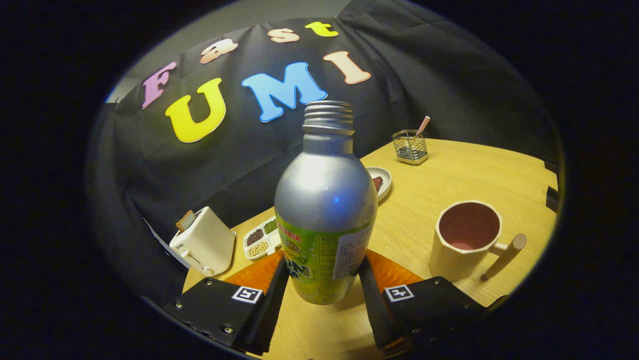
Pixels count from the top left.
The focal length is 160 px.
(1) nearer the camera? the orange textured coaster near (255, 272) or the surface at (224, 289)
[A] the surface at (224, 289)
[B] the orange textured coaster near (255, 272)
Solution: [A]
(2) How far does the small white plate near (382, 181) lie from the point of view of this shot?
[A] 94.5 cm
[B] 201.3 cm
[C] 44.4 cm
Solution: [C]
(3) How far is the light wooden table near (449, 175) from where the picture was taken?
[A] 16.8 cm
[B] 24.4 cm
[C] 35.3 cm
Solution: [C]
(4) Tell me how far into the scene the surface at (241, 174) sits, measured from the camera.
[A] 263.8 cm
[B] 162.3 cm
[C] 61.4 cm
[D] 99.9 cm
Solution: [C]
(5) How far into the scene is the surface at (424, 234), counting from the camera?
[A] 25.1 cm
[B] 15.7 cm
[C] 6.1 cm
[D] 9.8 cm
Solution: [A]
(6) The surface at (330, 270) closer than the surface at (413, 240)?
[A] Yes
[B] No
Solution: [A]
